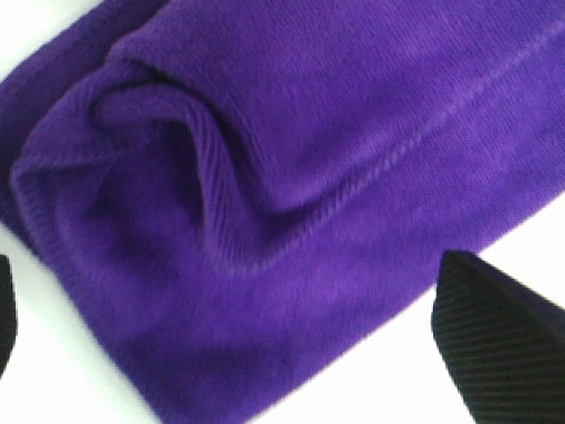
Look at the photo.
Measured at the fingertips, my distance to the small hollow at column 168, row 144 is 67 millimetres.
